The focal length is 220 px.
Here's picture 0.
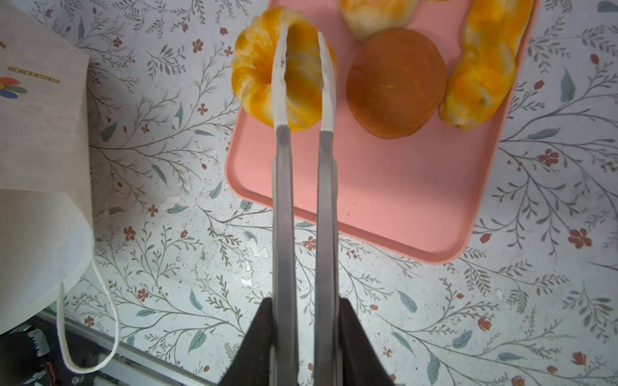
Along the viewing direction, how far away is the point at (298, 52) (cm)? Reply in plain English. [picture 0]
From the lens, the point at (298, 52) is about 16.6 centimeters away.
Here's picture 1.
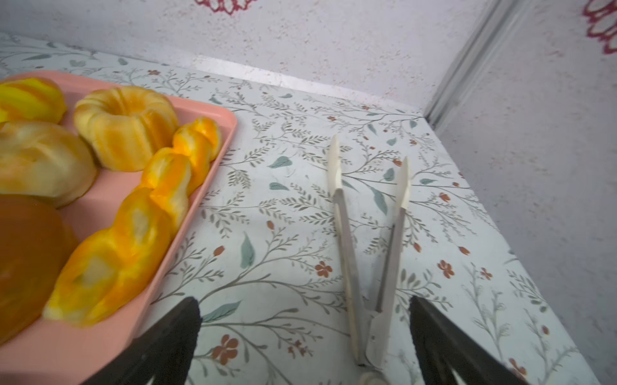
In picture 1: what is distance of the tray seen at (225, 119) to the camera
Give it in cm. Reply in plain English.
The distance from the camera to the tray seen at (225, 119) is 29.7 centimeters.
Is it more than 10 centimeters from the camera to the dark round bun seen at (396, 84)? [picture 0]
Yep
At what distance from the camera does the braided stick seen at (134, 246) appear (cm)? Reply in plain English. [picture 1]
The depth at the braided stick seen at (134, 246) is 14.5 centimeters.
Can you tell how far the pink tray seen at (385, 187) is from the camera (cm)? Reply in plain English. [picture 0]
The pink tray seen at (385, 187) has a depth from the camera of 23.4 centimeters.
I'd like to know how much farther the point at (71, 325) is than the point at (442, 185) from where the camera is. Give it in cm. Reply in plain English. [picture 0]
Taking the point at (442, 185) as the reference, the point at (71, 325) is farther away by 7.8 centimeters.
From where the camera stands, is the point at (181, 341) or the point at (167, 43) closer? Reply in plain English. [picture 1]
Out of the point at (181, 341) and the point at (167, 43), closest to the camera is the point at (181, 341).
